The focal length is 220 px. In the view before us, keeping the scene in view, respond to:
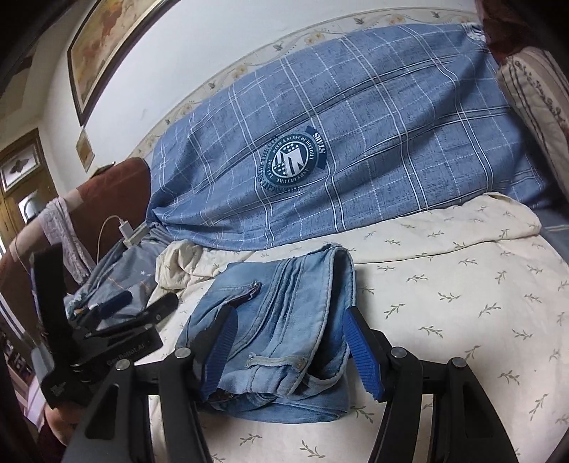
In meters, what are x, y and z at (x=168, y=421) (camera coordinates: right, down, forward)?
(-0.035, 0.050, 0.043)

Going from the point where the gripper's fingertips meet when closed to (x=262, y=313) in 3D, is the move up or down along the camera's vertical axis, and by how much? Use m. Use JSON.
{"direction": "down", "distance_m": 0.029}

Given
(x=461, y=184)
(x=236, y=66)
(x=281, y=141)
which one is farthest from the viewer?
(x=236, y=66)

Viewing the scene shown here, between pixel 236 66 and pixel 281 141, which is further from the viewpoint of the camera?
pixel 236 66

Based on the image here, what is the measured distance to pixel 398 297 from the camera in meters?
0.226

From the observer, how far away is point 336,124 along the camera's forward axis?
1.215 feet

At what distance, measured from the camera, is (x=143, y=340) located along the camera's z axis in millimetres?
124

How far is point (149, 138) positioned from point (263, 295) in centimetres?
109.6

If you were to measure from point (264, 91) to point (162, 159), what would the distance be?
0.392 meters

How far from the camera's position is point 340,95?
1.141 ft

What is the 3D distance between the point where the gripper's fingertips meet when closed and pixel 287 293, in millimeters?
102

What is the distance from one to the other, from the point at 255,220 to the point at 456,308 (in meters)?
0.423

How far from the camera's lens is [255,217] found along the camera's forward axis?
1.593 feet

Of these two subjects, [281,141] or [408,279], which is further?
[281,141]

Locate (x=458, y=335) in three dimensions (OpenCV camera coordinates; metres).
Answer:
(0.161, 0.080, 0.150)

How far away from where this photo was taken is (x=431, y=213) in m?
0.310

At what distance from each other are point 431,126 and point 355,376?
40.7cm

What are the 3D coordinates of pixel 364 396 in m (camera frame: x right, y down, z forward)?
(0.067, 0.128, 0.154)

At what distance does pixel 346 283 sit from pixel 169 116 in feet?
3.351

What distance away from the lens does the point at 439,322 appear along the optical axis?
17.4cm

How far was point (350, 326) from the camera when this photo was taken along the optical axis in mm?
101

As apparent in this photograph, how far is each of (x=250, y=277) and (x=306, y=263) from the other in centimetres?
7.9

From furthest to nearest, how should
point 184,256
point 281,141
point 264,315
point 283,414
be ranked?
1. point 184,256
2. point 281,141
3. point 264,315
4. point 283,414

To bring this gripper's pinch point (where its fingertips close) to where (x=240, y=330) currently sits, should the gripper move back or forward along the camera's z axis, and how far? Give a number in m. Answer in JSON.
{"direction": "forward", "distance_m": 0.090}

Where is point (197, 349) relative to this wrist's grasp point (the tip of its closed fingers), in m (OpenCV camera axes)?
(-0.040, 0.005, -0.048)

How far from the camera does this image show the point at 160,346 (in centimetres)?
13.3
